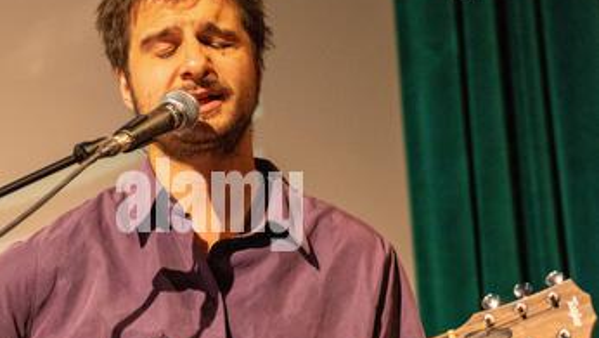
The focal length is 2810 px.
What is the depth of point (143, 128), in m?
3.567
